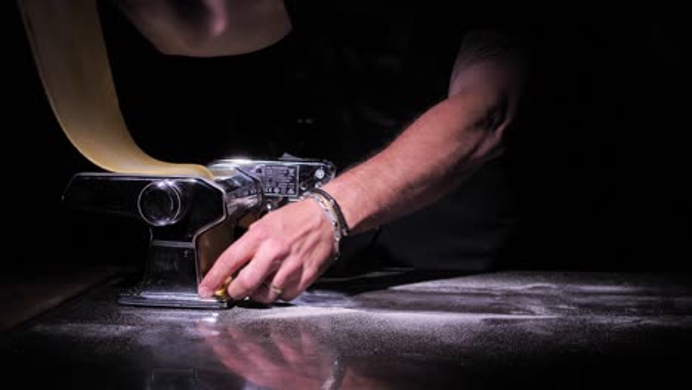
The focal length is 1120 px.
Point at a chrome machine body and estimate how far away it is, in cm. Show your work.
Position in the image: (195, 216)
Edge pixels: (68, 204), (334, 172)
Apparent size = sqrt((334 - 68)^2 + (204 - 172)^2) = 268 px
Real size ≈ 26.0 cm
Depth = focal length * real size / apparent size = 1120 * 26.0 / 268 = 108.7 cm
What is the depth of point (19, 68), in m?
1.466
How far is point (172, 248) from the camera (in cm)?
108.3
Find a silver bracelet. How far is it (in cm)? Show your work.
Position in the image: (331, 220)
Edge pixels: (317, 194), (340, 254)
Apparent size = sqrt((340 - 317)^2 + (254 - 194)^2) = 64 px
Real size ≈ 6.4 cm
Depth = focal length * real size / apparent size = 1120 * 6.4 / 64 = 112.0 cm
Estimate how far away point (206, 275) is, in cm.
108.3
